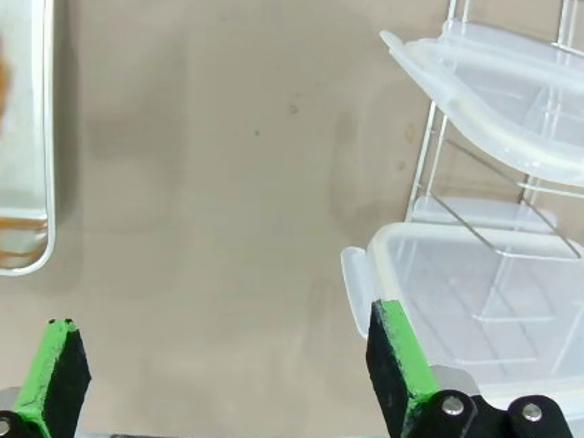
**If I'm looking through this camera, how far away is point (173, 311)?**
Approx. 34.9 centimeters

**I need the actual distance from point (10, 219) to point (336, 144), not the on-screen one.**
Approx. 21.9 centimeters

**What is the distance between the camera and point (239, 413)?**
Approx. 40.4 centimeters

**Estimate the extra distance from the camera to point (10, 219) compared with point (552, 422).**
Approx. 20.6 centimeters

